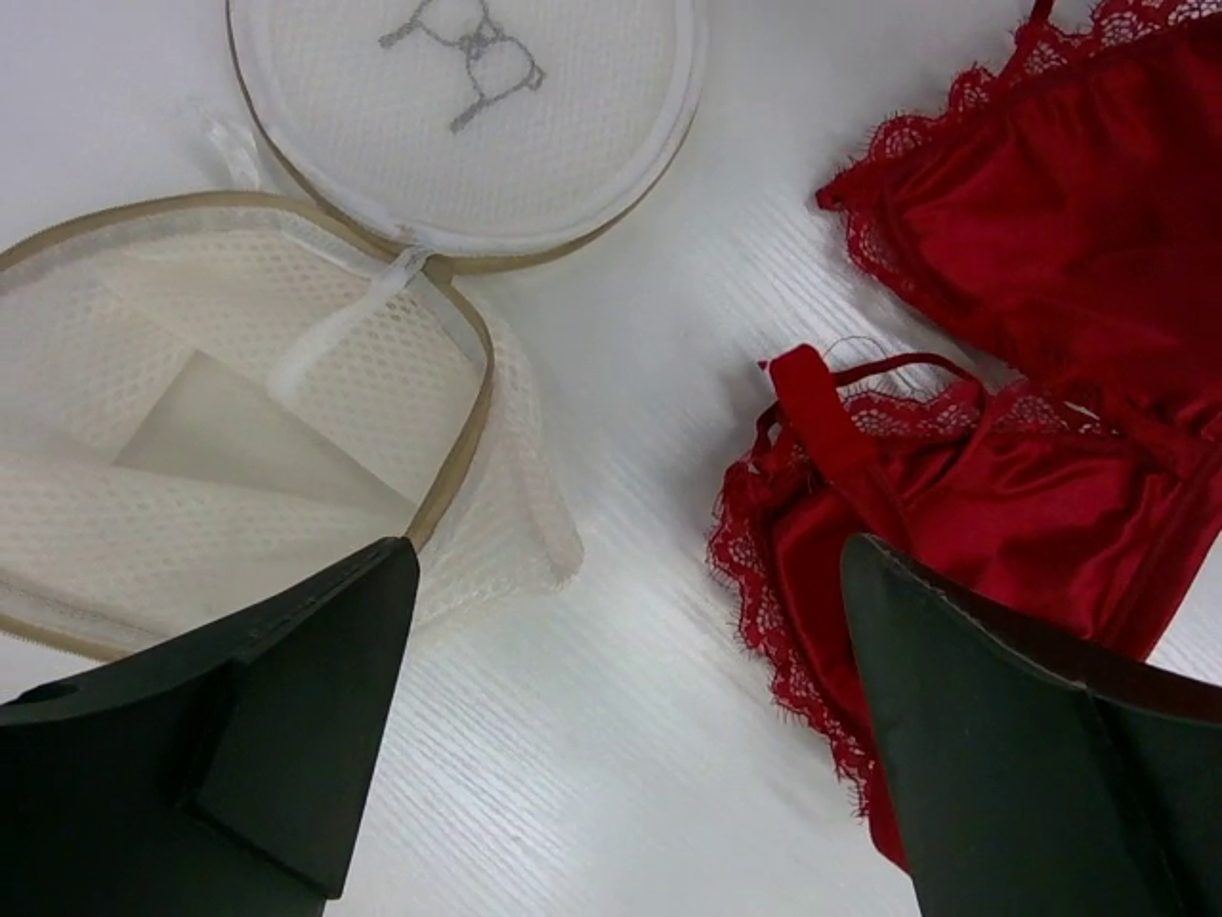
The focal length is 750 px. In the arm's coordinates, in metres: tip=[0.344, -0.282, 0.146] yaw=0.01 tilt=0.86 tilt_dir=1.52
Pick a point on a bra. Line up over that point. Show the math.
Bra: at (1037, 507)
Going straight down, the gripper lands at: (609, 506)
Gap right in the picture ~ 0.150 m
Gap up in the picture ~ -0.001 m
Picture right, in the arm's axes = (cos(yaw), sin(yaw)) = (cos(0.01), sin(0.01)) = (1.000, 0.010)
Picture up, in the arm's axes = (-sin(yaw), cos(yaw)) = (-0.010, 1.000)
Move = gap right * picture right + gap up * picture up = 0.150 * (1.000, 0.010) + (-0.001) * (-0.010, 1.000) = (0.150, 0.001) m
Target = tip + move = (0.344, -0.282) + (0.150, 0.001) = (0.494, -0.281) m
Distance to move = sqrt(0.150**2 + 0.001**2) = 0.150 m
Lined up before moving (within 0.02 m)? 0.150 >= 0.02, so no
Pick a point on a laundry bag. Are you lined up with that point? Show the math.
Laundry bag: at (472, 128)
Going straight down, the gripper lands at: (609, 506)
Gap right in the picture ~ -0.047 m
Gap up in the picture ~ 0.133 m
Picture right, in the arm's axes = (cos(yaw), sin(yaw)) = (cos(0.01), sin(0.01)) = (1.000, 0.010)
Picture up, in the arm's axes = (-sin(yaw), cos(yaw)) = (-0.010, 1.000)
Move = gap right * picture right + gap up * picture up = -0.047 * (1.000, 0.010) + 0.133 * (-0.010, 1.000) = (-0.048, 0.133) m
Target = tip + move = (0.344, -0.282) + (-0.048, 0.133) = (0.296, -0.149) m
Distance to move = sqrt((-0.048)**2 + 0.133**2) = 0.141 m
Lined up (within 0.02 m)? 0.141 >= 0.02, so no
